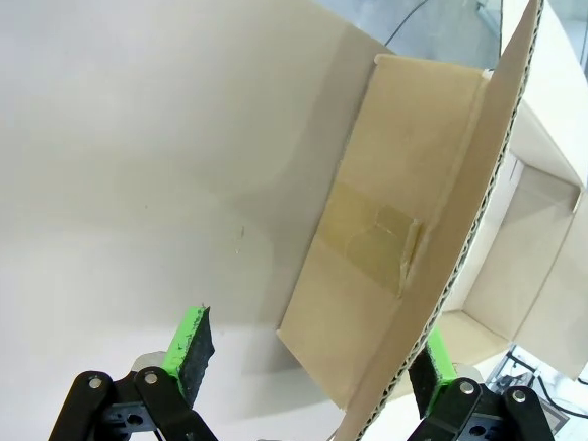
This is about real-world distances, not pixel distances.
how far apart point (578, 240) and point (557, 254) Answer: 3.7 centimeters
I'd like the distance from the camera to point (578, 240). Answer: 38.9 centimeters
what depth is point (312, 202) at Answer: 29.1 centimeters
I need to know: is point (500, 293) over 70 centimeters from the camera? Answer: no
